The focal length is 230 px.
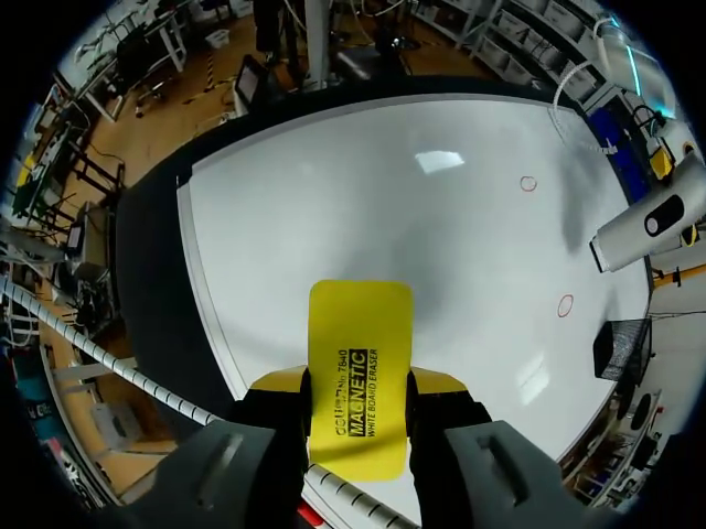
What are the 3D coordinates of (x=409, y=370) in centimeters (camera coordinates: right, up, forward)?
(2.2, -4.3, 9.2)

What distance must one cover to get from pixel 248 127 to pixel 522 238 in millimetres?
325

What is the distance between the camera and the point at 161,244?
0.578 ft

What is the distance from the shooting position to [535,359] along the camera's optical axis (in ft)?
0.605

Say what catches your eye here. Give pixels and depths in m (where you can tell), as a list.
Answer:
- eraser (359,369): 0.089 m
- probe (651,226)

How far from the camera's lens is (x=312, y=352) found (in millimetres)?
91

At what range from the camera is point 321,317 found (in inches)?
3.76

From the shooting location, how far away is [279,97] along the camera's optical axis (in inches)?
28.58

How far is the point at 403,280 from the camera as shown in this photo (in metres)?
0.187

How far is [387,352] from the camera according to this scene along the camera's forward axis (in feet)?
0.303

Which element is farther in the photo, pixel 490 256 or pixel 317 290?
pixel 490 256

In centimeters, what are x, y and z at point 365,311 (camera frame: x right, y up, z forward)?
(0.3, -1.7, 9.7)

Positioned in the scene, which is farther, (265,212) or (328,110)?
(328,110)

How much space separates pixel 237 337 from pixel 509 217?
0.287 metres

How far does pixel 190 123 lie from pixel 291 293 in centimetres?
170.4

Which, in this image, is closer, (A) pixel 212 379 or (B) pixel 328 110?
(A) pixel 212 379

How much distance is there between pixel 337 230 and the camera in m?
0.189

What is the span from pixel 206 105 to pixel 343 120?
167.2 centimetres
